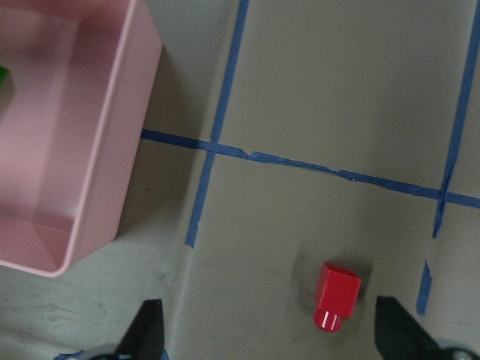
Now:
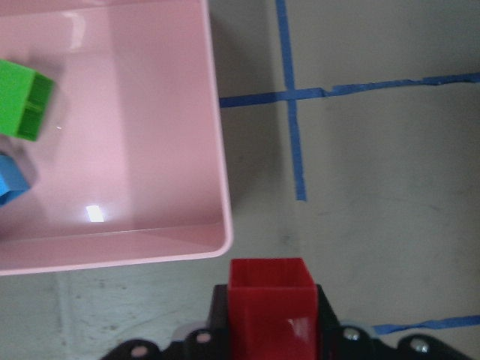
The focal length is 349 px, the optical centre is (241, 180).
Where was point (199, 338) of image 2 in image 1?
on the gripper
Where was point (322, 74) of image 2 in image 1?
[246, 137]
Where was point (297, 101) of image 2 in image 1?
[216, 154]
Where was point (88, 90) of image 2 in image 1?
[36, 85]
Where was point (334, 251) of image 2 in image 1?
[204, 303]
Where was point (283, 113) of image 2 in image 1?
[199, 161]
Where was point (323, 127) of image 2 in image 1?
[231, 186]
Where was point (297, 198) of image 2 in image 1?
[185, 242]
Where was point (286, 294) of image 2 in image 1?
out of view
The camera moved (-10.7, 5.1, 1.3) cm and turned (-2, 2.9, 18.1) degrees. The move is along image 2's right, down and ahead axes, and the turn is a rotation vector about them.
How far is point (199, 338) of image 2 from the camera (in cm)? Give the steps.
Match in image 1: it moves with the camera, so can't triangulate
Depth ≈ 11.1 cm
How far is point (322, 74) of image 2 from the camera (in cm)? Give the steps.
Match in image 1: (246, 137)
Lens distortion: small
Corrected for the turn = (246, 137) rotated by (2, -2.9, -18.1) degrees = (213, 128)
Disparity in x = 213 − 322 = -109 px
Pixels from centre = 213 − 241 = -28 px
Depth = (focal length × move right − pixels from centre × move ahead) / disparity = (349 × (-10.7) − (-28) × 1.3) / (-109) = (-3734.3 − (-36.4)) / (-109) = -3697.9 / (-109) = 33.9 cm
